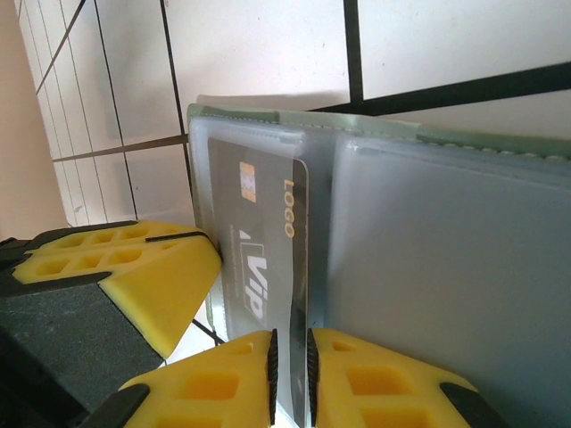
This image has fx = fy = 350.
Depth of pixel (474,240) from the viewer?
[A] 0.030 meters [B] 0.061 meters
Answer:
[B] 0.061 meters
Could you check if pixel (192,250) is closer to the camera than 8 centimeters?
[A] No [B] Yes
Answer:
[A] No
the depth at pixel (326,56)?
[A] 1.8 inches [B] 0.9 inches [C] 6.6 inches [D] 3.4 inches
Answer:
[D] 3.4 inches
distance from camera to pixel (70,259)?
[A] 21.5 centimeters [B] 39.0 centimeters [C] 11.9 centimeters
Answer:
[C] 11.9 centimeters
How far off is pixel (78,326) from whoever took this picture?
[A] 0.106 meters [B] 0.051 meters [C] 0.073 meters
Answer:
[A] 0.106 meters
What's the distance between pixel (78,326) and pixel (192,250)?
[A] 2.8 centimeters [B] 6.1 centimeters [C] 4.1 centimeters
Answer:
[C] 4.1 centimeters
